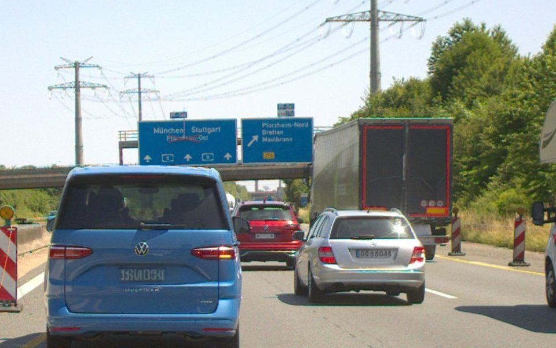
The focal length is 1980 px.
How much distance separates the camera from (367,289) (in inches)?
1184

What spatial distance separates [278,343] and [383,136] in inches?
1263

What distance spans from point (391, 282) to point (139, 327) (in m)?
11.6

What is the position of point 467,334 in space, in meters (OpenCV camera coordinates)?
(2.18, 1.84, 23.05)

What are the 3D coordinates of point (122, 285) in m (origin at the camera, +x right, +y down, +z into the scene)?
(-1.44, 1.03, 18.34)

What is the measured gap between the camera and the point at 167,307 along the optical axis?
60.1ft

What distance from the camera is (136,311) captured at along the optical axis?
18.3 m

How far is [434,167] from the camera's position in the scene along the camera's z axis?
2112 inches

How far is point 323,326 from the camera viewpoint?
24.5m

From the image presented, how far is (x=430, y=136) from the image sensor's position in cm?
5370

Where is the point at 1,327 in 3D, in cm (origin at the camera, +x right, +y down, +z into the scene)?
(-329, 182, 2344)

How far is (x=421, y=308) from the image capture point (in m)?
28.2

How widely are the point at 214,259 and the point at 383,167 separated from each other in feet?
115

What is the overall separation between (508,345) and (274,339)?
2621 millimetres

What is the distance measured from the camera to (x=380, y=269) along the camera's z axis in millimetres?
29378

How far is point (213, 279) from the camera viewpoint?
18.4m
